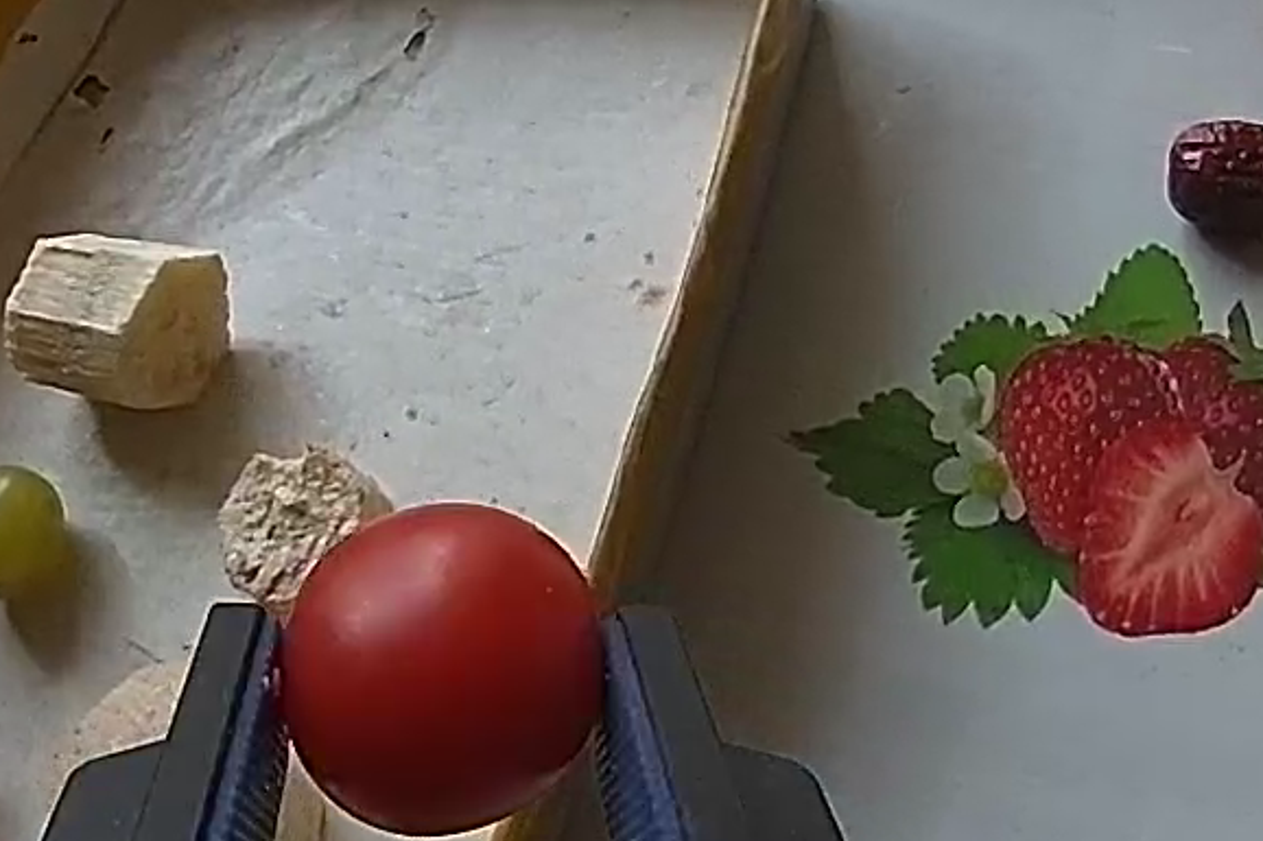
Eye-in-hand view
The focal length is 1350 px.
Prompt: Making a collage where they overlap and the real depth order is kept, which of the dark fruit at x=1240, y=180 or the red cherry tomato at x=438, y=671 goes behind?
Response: the dark fruit

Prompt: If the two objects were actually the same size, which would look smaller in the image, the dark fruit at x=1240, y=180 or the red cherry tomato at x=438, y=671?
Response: the dark fruit

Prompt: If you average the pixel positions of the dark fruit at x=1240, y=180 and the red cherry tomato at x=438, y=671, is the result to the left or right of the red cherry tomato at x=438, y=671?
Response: right

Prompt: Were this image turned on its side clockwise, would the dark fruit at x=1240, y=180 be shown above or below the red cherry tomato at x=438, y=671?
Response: below

